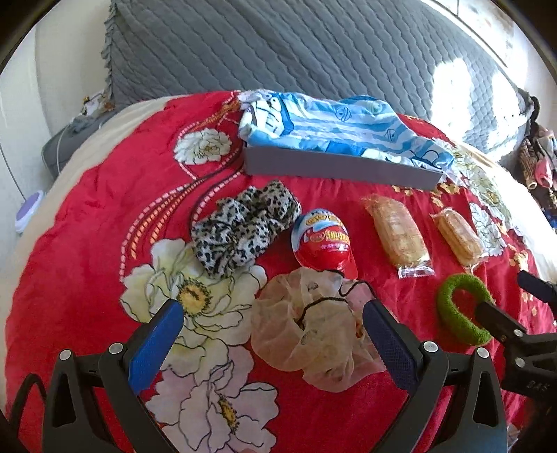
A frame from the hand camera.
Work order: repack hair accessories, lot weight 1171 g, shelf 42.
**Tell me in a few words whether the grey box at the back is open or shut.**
It is open.

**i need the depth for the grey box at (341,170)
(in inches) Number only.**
9.7

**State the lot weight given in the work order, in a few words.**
1171 g

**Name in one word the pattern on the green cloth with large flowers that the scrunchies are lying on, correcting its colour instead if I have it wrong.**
Red

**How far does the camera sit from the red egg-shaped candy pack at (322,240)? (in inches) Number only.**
6.4

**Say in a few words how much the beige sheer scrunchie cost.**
Can't tell from the photo.

